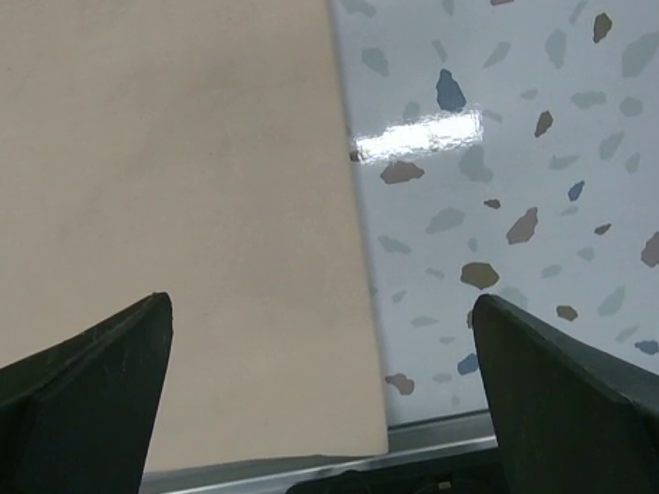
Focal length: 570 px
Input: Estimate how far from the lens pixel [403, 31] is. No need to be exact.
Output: 25 cm.
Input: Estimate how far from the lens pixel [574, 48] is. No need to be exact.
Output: 26 cm.
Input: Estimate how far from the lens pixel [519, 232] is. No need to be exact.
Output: 30 cm.
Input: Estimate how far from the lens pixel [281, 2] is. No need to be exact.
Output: 25 cm.
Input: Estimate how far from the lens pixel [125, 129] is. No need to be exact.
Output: 26 cm.
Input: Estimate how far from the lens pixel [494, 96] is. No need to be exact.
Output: 27 cm.
